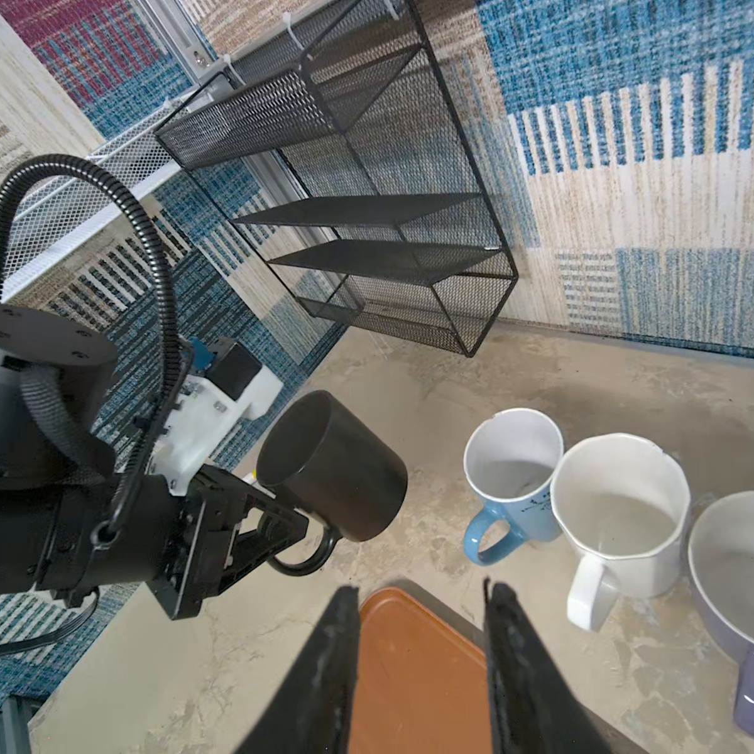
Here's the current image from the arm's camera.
To line the gripper up with the blue mug along the image's horizontal axis, should it move left or right? Right
With respect to the image's vertical axis, is the blue mug displaced down or up from the orange tray located at (415, 673)? Up
If the gripper moves 80 millimeters forward, will its fingertips undershoot the orange tray located at (415, 673)? (Y/N) Y
